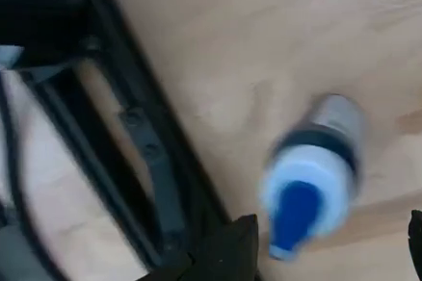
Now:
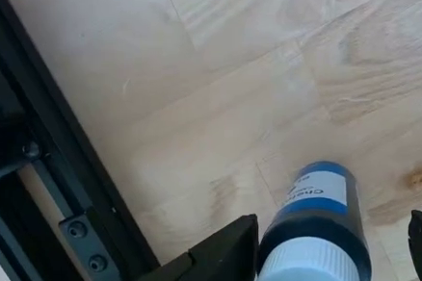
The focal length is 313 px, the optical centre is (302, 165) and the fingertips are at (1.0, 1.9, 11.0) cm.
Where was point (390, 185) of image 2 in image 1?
[421, 95]
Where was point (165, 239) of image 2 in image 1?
[208, 137]
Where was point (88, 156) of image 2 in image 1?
[138, 53]
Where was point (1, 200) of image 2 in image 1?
[66, 87]
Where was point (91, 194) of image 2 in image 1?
[143, 90]
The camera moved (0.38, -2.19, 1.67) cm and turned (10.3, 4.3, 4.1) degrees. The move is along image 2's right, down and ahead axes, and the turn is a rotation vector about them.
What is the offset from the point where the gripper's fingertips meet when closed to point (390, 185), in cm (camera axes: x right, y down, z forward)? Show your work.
In image 1: (421, 95)
Lens distortion: small
With the camera's turn undone = (421, 95) rotated by (-10.3, -4.3, -4.1) degrees = (389, 146)
Disparity in y = 146 - 185 = -39 px
Pixels from centre = 146 - 165 = -19 px
Depth = (focal length * move down - pixels from centre * move ahead) / disparity = (313 * (-2.19) - (-19) * 1.67) / (-39) = (-685.47 - (-31.73)) / (-39) = -653.74 / (-39) = 16.8 cm
Right of the camera = (x - centre x) * depth / focal length = (390 - 302) * 16.8 / 313 = 4.7 cm
Down from the camera = (y - centre y) * depth / focal length = (185 - 165) * 16.8 / 313 = 1.1 cm
From the fingertips = (right, down, depth) - fingertips = (4.7, 1.1, 16.8) - (1.0, 1.9, 11.0) = (3.7, -0.8, 5.8) cm
Between the fingers? no
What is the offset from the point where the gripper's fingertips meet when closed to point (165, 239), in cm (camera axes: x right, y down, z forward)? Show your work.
In image 1: (208, 137)
Lens distortion: small
With the camera's turn undone = (208, 137) rotated by (-10.3, -4.3, -4.1) degrees = (182, 201)
Disparity in y = 201 - 239 = -38 px
Pixels from centre = 201 - 165 = 36 px
Depth = (focal length * move down - pixels from centre * move ahead) / disparity = (313 * (-2.19) - 36 * 1.67) / (-38) = (-685.47 - 60.12) / (-38) = -745.59 / (-38) = 19.6 cm
Right of the camera = (x - centre x) * depth / focal length = (165 - 302) * 19.6 / 313 = -8.6 cm
Down from the camera = (y - centre y) * depth / focal length = (239 - 165) * 19.6 / 313 = 4.6 cm
From the fingertips = (right, down, depth) - fingertips = (-8.6, 4.6, 19.6) - (1.0, 1.9, 11.0) = (-9.6, 2.7, 8.6) cm
Between the fingers? no
